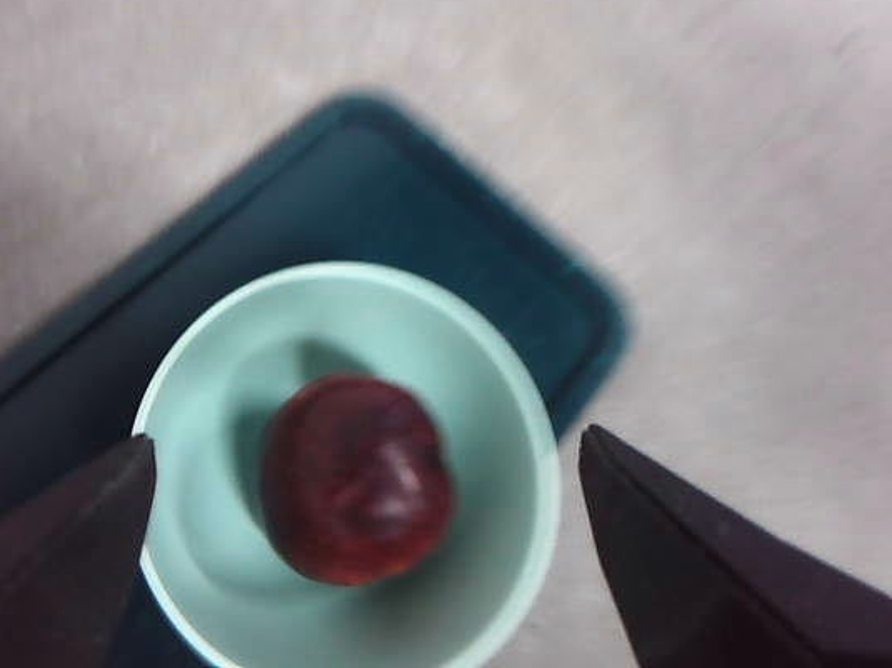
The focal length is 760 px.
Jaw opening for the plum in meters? 0.056m
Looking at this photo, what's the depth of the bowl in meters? 0.236m
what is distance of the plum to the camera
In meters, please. 0.213m
